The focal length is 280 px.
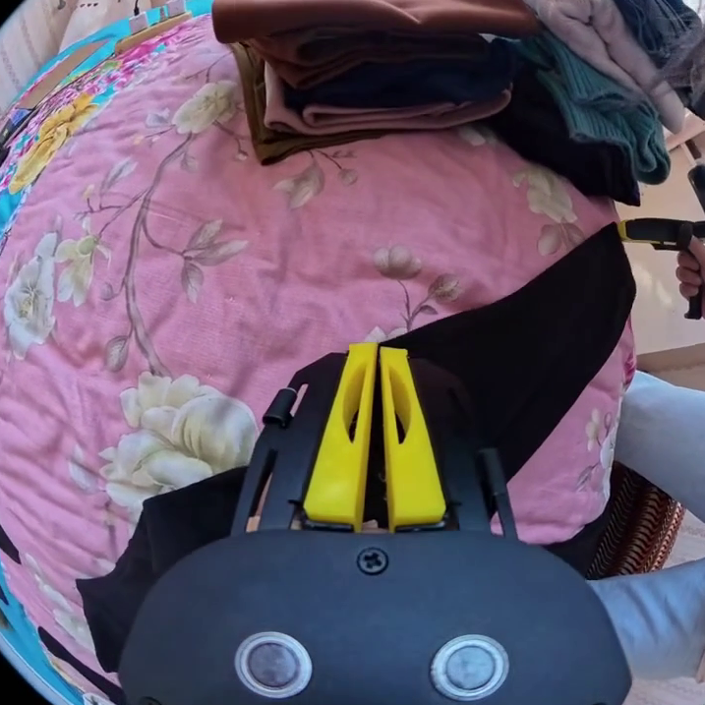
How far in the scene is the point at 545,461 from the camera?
0.220m

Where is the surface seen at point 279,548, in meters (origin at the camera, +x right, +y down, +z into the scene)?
(-0.017, 0.042, 0.051)

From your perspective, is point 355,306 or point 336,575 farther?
point 355,306

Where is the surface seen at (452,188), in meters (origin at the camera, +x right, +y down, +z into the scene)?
(0.101, -0.171, 0.246)

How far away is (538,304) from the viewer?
234 millimetres

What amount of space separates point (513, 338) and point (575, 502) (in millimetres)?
211

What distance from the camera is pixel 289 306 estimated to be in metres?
0.220

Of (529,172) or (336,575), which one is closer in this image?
(336,575)

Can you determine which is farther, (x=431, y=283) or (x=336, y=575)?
(x=431, y=283)

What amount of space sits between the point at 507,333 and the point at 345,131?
0.270 meters

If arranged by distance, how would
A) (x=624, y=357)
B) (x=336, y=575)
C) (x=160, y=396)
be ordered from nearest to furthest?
(x=336, y=575), (x=160, y=396), (x=624, y=357)

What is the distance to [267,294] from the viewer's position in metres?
0.220

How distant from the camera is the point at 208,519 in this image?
0.190 m

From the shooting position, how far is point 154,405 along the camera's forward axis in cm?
20.1

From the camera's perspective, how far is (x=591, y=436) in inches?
9.02

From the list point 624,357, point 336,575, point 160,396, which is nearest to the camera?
point 336,575

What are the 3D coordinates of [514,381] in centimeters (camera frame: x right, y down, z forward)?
(14.6, 2.7, 22.2)

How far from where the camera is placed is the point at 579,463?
224mm

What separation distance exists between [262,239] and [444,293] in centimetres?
16.6

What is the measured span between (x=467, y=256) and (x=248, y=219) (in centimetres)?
20.3

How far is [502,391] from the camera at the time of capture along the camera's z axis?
0.225 meters

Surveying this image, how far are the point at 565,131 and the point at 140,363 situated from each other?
0.495 meters
